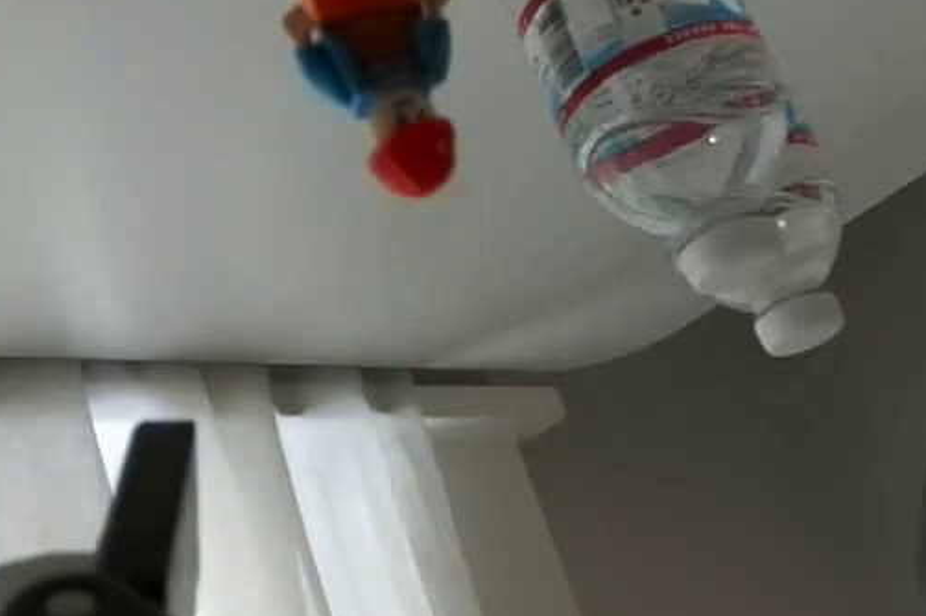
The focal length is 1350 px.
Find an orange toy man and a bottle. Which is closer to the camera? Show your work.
Orange toy man: at (364, 26), depth ≈ 18.7 cm
Bottle: at (692, 146), depth ≈ 37.3 cm
Comparison: 18.7 < 37.3
Closer to the camera: orange toy man
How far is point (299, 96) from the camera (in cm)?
59.8
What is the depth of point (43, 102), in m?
0.552
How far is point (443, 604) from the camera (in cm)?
89.2
